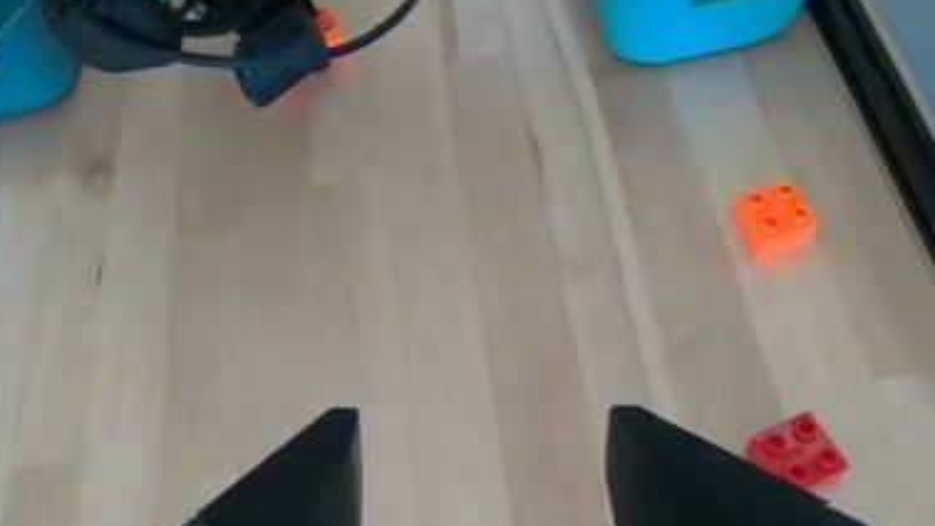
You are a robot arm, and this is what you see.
If you scatter-plot the objects' pixel coordinates on matplotlib's default y-up axes without inverting them, which of the red block at (792, 450) or the small orange block at (775, 217) is plotted higher? -> The red block
Sweeping upward from the bottom border of the picture, would the red block at (792, 450) be reached before the small orange block at (775, 217)? -> Yes
